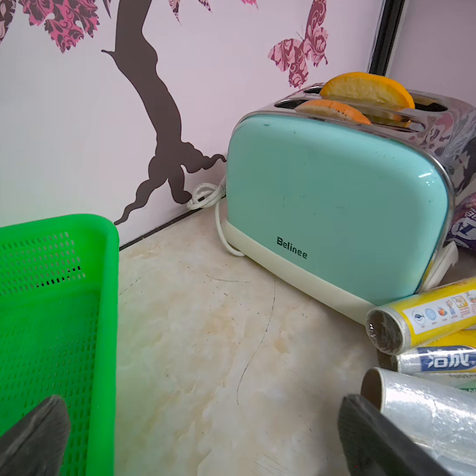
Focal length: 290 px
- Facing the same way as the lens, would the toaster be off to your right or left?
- Right
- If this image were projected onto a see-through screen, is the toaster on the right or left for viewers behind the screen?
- Left
